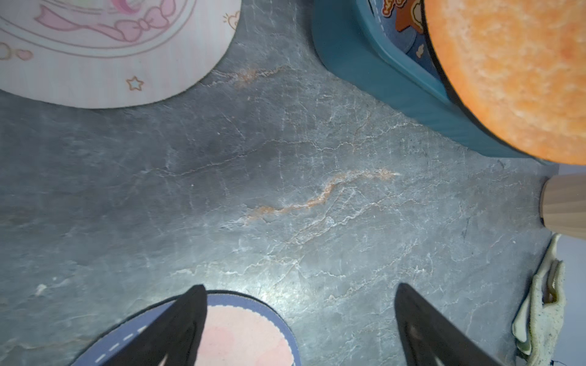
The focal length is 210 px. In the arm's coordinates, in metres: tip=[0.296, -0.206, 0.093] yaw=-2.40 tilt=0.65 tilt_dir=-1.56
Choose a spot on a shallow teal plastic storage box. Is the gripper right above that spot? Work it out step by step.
Shallow teal plastic storage box: at (357, 52)
Going straight down, the gripper lands at: (250, 247)
Error right in the image ≈ 0.059 m
Error up in the image ≈ 0.131 m
Image right, in the arm's axes = (cos(yaw), sin(yaw)) = (cos(-2.40), sin(-2.40)) = (-0.737, -0.675)
Image up, in the arm's axes = (-sin(yaw), cos(yaw)) = (0.675, -0.737)
Move = error right × image right + error up × image up = 0.059 × (-0.737, -0.675) + 0.131 × (0.675, -0.737) = (0.045, -0.136) m
Goal = tip + move = (0.296, -0.206) + (0.045, -0.136) = (0.341, -0.342) m
Distance to move = √(0.045² + (-0.136)²) = 0.143 m
Lined up (within 0.02 m)? 0.143 ≥ 0.02, so no
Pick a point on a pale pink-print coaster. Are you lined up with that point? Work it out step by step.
Pale pink-print coaster: at (88, 54)
Going straight down, the gripper lands at: (250, 247)
Error right in the image ≈ -0.097 m
Error up in the image ≈ 0.120 m
Image right, in the arm's axes = (cos(yaw), sin(yaw)) = (cos(-2.40), sin(-2.40)) = (-0.737, -0.675)
Image up, in the arm's axes = (-sin(yaw), cos(yaw)) = (0.675, -0.737)
Move = error right × image right + error up × image up = -0.097 × (-0.737, -0.675) + 0.120 × (0.675, -0.737) = (0.152, -0.023) m
Goal = tip + move = (0.296, -0.206) + (0.152, -0.023) = (0.448, -0.229) m
Distance to move = √(0.152² + (-0.023)²) = 0.154 m
Lined up (within 0.02 m)? 0.154 ≥ 0.02, so no
